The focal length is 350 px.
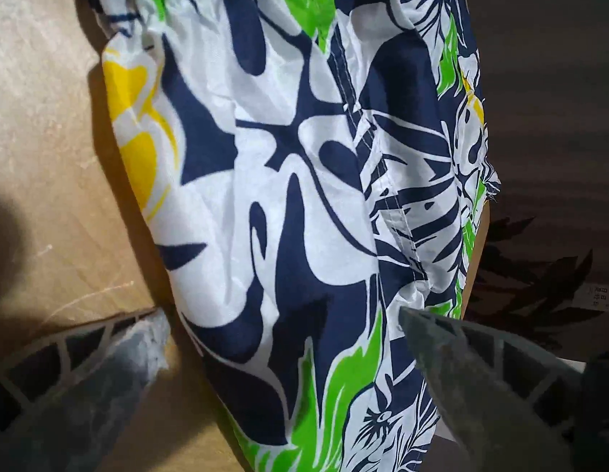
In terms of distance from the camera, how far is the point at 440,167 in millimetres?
208

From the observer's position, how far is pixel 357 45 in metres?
0.186

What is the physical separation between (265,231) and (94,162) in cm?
5.9

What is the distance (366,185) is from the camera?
0.198 metres

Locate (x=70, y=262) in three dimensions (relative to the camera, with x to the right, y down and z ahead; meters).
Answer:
(-0.063, 0.008, 0.088)

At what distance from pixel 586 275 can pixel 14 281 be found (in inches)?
48.60

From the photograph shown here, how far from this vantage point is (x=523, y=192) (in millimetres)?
1091

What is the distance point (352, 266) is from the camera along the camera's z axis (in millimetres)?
154

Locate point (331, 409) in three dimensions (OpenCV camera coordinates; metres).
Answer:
(0.012, 0.077, 0.154)

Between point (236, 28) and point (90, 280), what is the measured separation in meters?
0.087

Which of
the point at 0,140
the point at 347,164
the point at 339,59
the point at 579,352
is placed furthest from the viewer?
the point at 579,352

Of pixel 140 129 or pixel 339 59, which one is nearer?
pixel 140 129

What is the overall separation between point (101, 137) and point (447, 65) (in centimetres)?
25.5

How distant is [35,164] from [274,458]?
5.04 inches

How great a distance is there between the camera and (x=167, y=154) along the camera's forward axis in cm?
7.7

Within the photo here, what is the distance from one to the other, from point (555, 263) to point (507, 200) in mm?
264

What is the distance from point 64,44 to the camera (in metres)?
0.078

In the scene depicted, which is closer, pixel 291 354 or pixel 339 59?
pixel 291 354

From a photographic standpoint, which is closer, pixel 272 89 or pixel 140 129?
pixel 140 129

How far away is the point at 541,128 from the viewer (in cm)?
92.1

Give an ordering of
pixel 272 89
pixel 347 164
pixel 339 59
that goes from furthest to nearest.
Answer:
pixel 339 59
pixel 347 164
pixel 272 89

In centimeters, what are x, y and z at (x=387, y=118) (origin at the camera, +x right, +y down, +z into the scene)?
(4.9, -6.8, 20.0)

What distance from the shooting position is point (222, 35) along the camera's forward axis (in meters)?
0.095
